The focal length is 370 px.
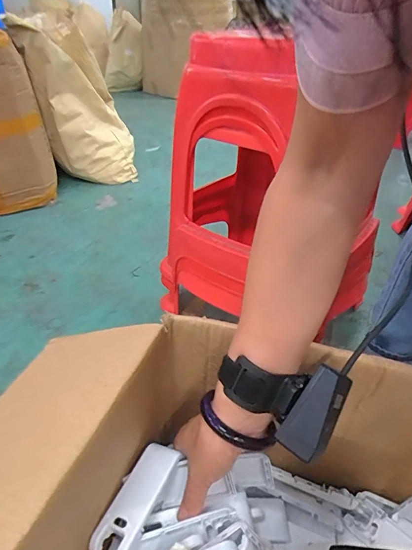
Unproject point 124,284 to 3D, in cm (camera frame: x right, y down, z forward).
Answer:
(-20.9, 2.3, 95.1)

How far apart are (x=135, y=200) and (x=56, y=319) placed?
2.028ft

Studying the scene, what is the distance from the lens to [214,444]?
309 mm

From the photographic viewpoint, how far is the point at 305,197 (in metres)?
0.269

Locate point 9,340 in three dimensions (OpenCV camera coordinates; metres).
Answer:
(-0.415, 0.139, 0.785)

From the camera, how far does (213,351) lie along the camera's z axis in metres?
0.377

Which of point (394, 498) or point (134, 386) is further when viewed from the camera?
point (394, 498)

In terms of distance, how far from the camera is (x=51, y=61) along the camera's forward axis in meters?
1.168

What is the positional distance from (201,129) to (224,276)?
253 millimetres

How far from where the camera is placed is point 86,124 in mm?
1366

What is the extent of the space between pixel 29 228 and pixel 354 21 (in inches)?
46.77

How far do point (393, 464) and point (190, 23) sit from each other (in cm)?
260.1

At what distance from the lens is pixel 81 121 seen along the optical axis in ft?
4.426

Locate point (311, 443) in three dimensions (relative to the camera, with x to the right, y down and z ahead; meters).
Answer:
(0.077, 0.124, 0.278)

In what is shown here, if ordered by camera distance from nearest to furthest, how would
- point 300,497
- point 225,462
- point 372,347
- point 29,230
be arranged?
1. point 225,462
2. point 300,497
3. point 372,347
4. point 29,230

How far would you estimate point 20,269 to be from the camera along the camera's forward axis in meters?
1.012

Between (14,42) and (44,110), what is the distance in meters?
0.210

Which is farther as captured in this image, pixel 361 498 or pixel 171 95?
pixel 171 95

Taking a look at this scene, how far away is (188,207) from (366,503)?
50.6cm

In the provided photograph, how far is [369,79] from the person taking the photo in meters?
0.213

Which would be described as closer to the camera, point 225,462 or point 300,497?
point 225,462

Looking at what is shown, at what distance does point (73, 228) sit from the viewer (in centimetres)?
116.0

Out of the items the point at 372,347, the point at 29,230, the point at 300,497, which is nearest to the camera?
the point at 300,497
